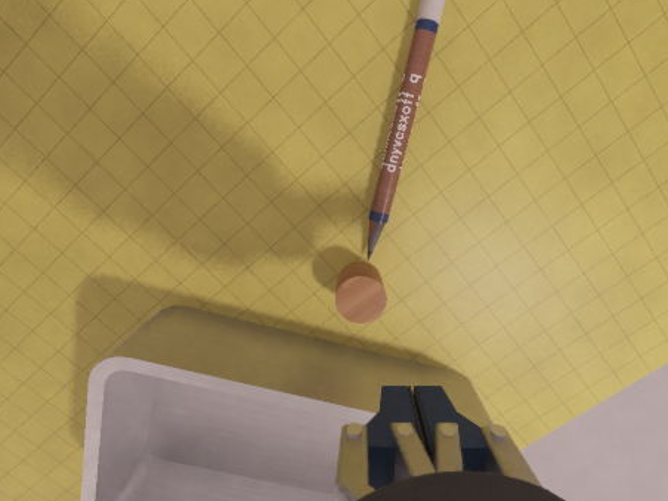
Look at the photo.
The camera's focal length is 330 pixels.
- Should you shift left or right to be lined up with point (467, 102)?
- right
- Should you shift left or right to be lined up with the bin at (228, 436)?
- left
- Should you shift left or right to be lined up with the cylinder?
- left
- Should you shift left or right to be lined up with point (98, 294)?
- left
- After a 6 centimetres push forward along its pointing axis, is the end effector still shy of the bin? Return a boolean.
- true
